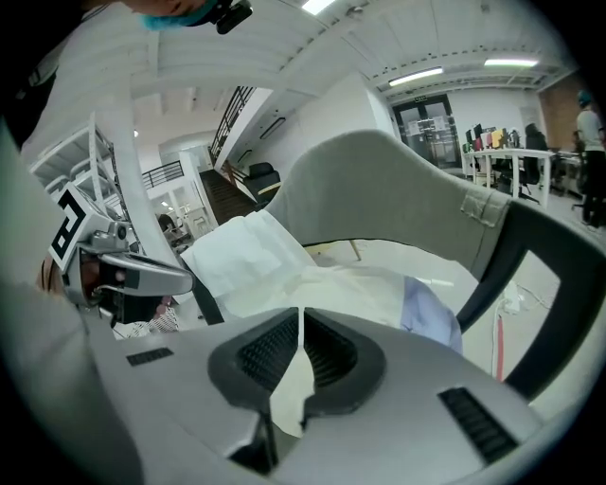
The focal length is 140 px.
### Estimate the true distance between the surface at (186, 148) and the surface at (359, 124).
814 centimeters

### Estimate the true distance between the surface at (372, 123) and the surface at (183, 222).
708 centimeters

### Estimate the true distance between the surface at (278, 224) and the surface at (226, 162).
627 centimeters

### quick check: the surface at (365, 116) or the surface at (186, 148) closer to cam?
the surface at (365, 116)

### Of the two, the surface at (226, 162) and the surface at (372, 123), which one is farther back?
the surface at (226, 162)

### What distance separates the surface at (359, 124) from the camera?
240 centimeters

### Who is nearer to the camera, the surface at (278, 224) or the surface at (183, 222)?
the surface at (278, 224)

